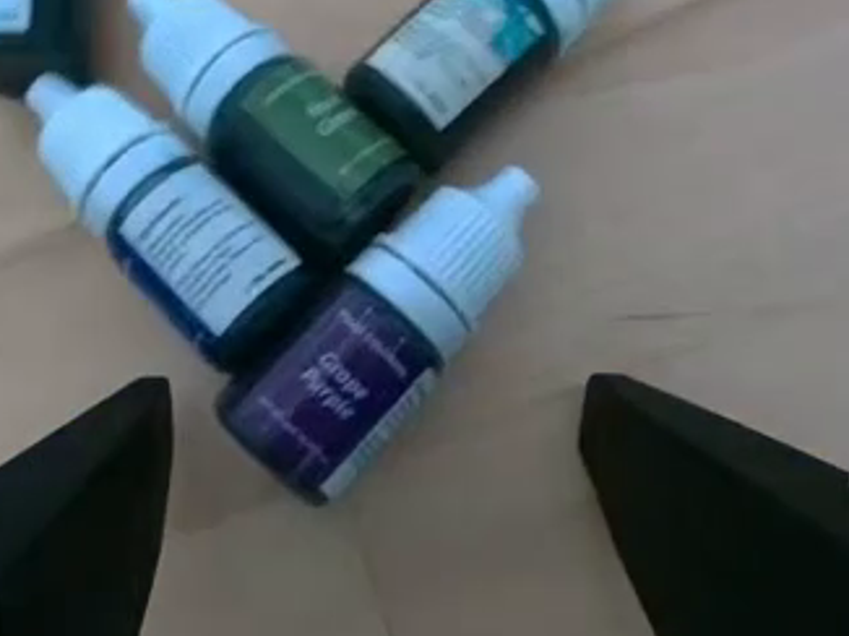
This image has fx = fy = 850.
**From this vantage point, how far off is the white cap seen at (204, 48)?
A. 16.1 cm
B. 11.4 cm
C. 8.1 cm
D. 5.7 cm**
B. 11.4 cm

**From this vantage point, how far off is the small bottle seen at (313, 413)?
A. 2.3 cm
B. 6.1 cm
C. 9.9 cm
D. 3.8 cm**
C. 9.9 cm

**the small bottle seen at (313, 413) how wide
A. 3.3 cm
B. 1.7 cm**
B. 1.7 cm

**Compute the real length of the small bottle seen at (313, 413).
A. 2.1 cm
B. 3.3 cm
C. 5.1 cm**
C. 5.1 cm

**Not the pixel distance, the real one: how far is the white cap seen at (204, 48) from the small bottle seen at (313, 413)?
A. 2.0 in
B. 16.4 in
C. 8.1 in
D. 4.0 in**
A. 2.0 in

